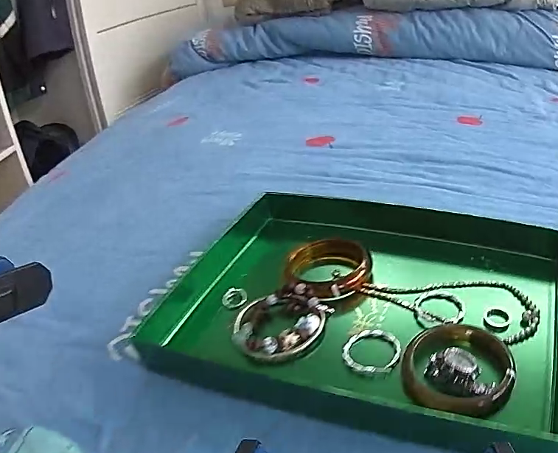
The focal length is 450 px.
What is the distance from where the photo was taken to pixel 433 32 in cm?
111.7

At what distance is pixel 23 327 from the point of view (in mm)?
424

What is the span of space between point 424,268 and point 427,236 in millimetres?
45

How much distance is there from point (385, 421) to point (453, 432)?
0.131 ft

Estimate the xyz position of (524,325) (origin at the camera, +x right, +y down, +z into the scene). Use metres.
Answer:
(0.183, 0.070, 0.298)

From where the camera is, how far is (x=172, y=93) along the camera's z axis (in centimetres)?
120.6

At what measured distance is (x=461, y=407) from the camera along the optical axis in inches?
9.46

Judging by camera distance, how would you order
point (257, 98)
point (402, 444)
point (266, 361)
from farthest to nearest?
point (257, 98), point (266, 361), point (402, 444)

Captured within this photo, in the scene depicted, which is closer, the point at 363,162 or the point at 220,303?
the point at 220,303

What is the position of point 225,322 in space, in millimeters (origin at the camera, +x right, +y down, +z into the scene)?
(-44, 76, 360)

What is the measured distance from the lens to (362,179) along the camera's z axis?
0.54 m

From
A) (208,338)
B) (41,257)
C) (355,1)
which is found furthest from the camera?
(355,1)

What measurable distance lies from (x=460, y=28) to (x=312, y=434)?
3.832ft

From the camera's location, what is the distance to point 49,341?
394 millimetres

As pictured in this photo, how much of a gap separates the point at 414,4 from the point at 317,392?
1182 millimetres

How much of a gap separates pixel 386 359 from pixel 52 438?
0.870ft

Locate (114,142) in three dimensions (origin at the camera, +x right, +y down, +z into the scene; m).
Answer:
(-0.353, -0.190, 0.921)

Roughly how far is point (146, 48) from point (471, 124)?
1379mm

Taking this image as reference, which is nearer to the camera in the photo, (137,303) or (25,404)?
(25,404)

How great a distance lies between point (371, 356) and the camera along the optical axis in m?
0.30

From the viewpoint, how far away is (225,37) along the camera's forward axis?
1.35 metres

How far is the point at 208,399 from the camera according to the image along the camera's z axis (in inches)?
11.70

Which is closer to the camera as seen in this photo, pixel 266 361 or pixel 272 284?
pixel 266 361
